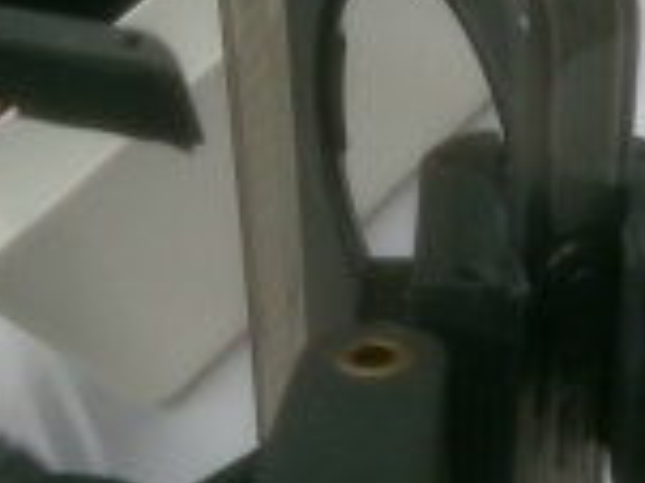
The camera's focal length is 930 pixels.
### How far are the point at column 467, row 429 and the point at column 194, row 211 from each other, in mm?
Approximately 259 millimetres.

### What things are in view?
Dark grey parts, a brass-coloured ring, a pale boxy object and a whitish surface.

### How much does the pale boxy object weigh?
I can't tell from the photo.

### At what distance from the camera does the point at column 194, row 211 appear, in mm?
Approximately 327 millimetres.

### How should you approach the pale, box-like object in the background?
Move in slowly and grip it gently, since its contents and sturdiness are unknown.

### 300 millimetres: is the point at column 271, row 126 farther than that from the camera? Yes or no?
No.

